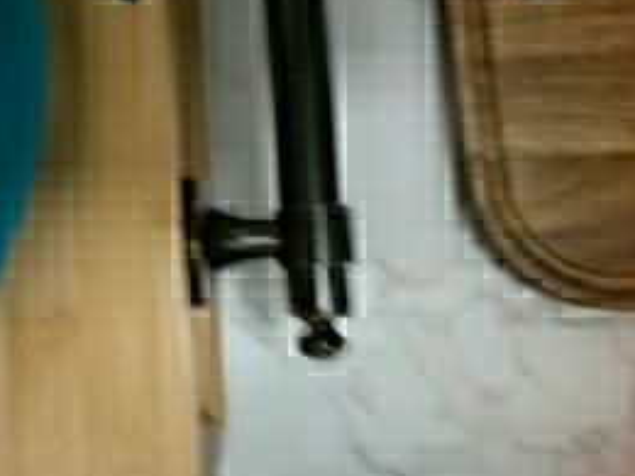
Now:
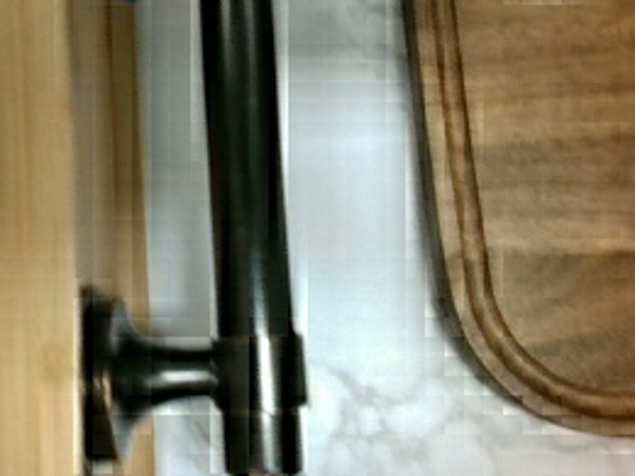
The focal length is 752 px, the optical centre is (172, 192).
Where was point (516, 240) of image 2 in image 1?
[529, 142]
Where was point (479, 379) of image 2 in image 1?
[497, 263]
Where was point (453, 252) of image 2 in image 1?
[474, 152]
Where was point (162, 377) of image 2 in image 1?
[238, 240]
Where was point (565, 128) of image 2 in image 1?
[572, 44]
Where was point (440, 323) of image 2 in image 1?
[460, 219]
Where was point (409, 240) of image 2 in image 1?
[436, 147]
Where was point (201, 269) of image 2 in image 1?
[254, 175]
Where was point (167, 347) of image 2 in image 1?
[241, 217]
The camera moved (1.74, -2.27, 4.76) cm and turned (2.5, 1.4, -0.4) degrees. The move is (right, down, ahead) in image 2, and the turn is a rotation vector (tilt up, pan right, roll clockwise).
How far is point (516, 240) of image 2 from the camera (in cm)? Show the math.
In image 1: (529, 142)
Lens distortion: small
Without the rotation = (529, 142) rotated by (-2.5, -1.4, 0.4) degrees = (506, 178)
Shift in y = 178 - 240 = -62 px
Pixels from centre = 178 - 192 = -14 px
Depth = (focal length * move down - pixels from centre * move ahead) / shift = (752 * (-2.27) - (-14) * 4.76) / (-62) = (-1707.04 - (-66.64)) / (-62) = -1640.4 / (-62) = 26.5 cm
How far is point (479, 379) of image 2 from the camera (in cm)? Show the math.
In image 1: (497, 263)
Lens distortion: small
Without the rotation = (497, 263) rotated by (-2.5, -1.4, 0.4) degrees = (476, 298)
Shift in y = 298 - 379 = -81 px
Pixels from centre = 298 - 192 = 106 px
Depth = (focal length * move down - pixels from centre * move ahead) / shift = (752 * (-2.27) - 106 * 4.76) / (-81) = (-1707.04 - 504.56) / (-81) = -2211.6 / (-81) = 27.3 cm
